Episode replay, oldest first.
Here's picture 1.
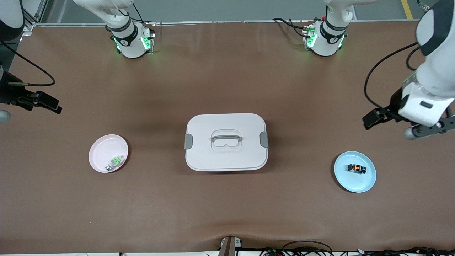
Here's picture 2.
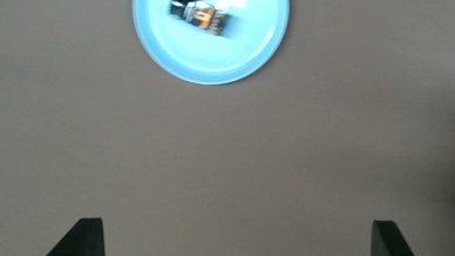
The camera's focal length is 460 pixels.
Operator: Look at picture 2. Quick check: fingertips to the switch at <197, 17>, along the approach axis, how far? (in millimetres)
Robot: 375 mm.
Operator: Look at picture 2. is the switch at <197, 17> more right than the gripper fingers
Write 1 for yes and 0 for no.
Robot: 0
